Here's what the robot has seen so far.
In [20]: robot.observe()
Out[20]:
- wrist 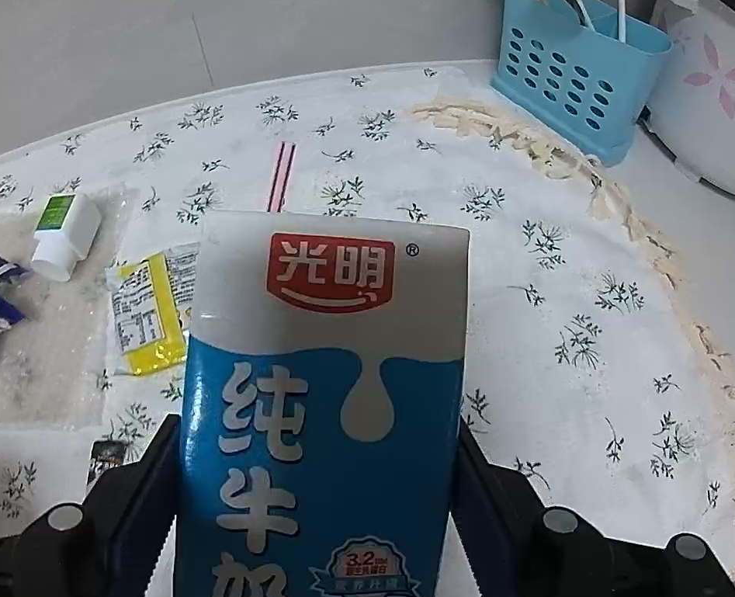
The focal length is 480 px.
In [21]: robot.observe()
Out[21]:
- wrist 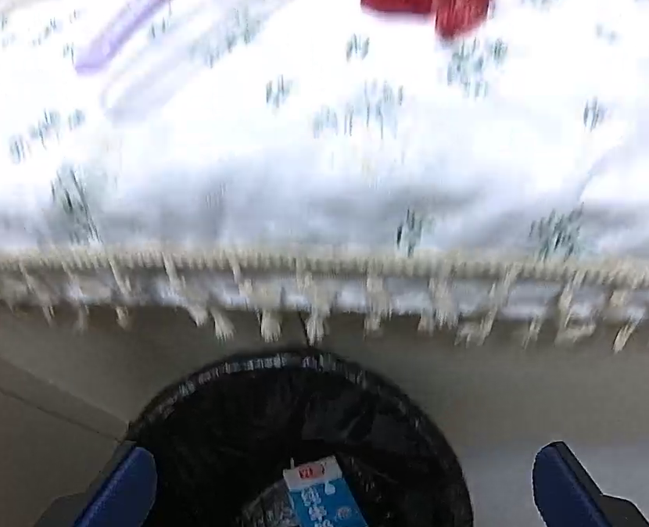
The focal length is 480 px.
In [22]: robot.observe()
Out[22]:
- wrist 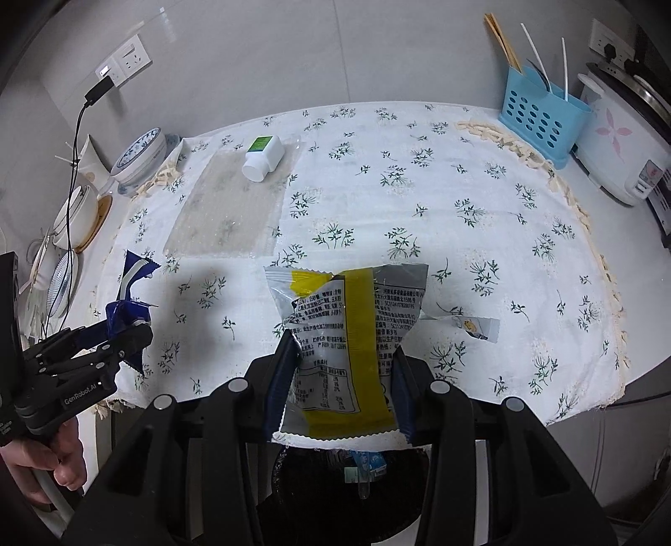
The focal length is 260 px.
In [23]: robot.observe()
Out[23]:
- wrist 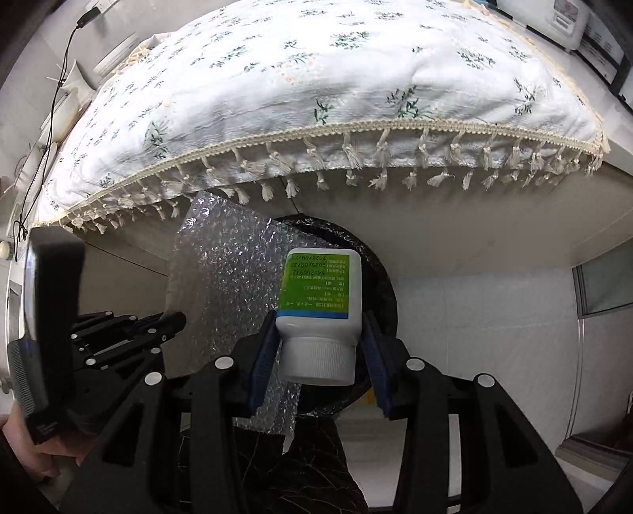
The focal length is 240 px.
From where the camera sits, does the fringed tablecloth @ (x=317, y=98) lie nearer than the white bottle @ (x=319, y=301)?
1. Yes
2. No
2
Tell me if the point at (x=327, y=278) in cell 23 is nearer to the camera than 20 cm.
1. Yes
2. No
1
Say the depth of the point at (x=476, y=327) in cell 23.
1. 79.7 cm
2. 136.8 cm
1
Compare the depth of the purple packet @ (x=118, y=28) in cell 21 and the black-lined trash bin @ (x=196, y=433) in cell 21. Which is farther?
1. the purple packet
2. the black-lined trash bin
2
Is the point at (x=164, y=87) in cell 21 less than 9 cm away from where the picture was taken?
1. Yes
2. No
2
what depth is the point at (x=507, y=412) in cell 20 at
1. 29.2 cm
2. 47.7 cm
1
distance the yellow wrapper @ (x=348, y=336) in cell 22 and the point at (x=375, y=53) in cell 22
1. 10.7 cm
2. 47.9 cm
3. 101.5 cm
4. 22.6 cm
2
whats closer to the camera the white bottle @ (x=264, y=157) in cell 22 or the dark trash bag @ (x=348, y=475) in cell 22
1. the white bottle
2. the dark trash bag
1
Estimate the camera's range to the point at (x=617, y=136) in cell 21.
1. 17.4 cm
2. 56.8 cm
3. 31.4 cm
1
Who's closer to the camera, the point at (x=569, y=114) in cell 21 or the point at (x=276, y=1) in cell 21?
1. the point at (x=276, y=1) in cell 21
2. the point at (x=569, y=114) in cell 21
2
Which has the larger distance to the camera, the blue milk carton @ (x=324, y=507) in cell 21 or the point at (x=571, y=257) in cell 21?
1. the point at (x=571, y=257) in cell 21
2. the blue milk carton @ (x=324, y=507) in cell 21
2
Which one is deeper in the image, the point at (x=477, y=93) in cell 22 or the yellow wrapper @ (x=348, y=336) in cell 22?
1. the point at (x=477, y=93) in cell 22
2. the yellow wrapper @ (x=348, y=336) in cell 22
1
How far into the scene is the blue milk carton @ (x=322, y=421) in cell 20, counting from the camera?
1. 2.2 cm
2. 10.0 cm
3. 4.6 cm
2
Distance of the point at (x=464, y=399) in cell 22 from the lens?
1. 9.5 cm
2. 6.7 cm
2
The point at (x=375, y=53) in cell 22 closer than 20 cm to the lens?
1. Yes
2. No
2
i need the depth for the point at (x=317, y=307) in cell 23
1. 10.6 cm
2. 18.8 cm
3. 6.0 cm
1
